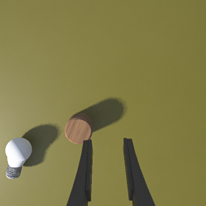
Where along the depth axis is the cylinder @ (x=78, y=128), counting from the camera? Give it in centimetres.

17.6 cm.

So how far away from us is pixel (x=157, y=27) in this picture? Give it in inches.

7.4 in.

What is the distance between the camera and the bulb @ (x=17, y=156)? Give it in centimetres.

17.7 cm.

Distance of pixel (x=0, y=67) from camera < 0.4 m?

Yep.

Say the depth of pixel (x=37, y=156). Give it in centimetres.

20.2 cm.

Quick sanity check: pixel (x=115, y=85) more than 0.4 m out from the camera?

Nope.

